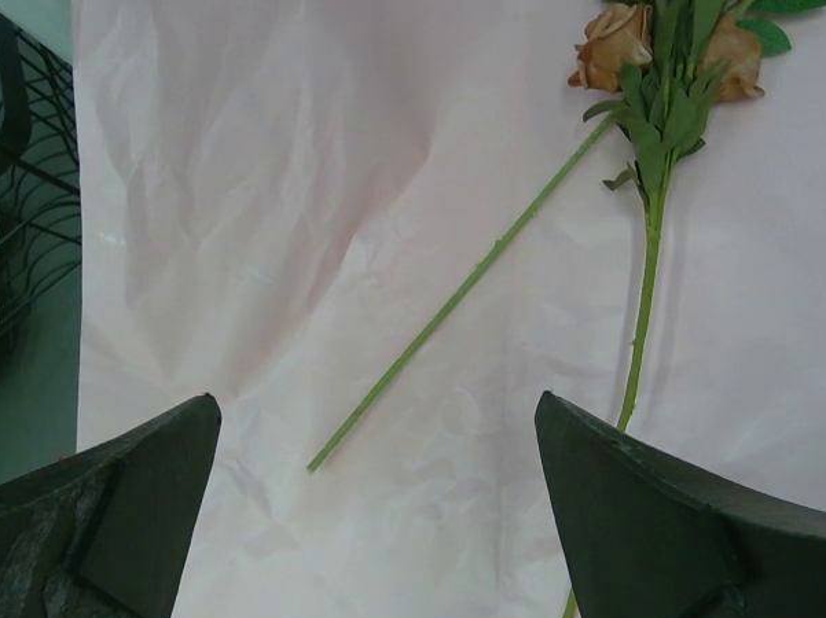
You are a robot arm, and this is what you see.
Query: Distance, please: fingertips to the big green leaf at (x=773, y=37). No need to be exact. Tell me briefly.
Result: About 325 millimeters.
